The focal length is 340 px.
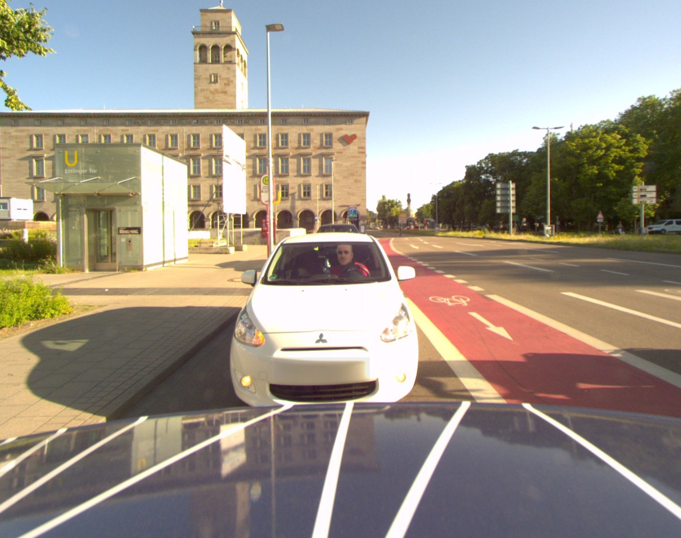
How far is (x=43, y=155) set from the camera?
5449 cm

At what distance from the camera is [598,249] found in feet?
57.3

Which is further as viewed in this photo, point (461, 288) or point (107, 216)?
point (107, 216)

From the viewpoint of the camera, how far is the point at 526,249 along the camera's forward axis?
19.0 meters

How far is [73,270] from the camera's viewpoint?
1170 centimetres

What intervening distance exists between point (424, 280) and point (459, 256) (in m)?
7.48

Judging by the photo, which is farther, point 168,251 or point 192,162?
point 192,162

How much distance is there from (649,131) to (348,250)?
6923 cm

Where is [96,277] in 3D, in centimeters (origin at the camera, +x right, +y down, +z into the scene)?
(-787, 22, 1148)

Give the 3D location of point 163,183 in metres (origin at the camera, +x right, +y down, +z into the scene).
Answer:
(-6.53, -3.22, 12.67)

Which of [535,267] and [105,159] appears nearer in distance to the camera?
[105,159]

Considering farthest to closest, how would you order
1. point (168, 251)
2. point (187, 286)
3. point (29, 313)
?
point (168, 251) → point (187, 286) → point (29, 313)

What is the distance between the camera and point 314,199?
5522cm

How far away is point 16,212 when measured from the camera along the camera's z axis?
150 feet

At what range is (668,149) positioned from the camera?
173 feet

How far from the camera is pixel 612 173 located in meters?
46.7

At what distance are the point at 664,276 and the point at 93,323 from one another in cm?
1356

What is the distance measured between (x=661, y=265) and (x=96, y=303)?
54.2 feet

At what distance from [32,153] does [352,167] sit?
51.2 m

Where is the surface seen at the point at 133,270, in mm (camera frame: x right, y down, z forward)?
(-6806, 6, 11659)

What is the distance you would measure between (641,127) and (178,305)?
3147 inches

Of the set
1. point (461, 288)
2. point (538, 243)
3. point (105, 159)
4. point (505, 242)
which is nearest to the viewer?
point (461, 288)

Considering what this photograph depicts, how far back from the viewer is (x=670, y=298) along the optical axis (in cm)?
699
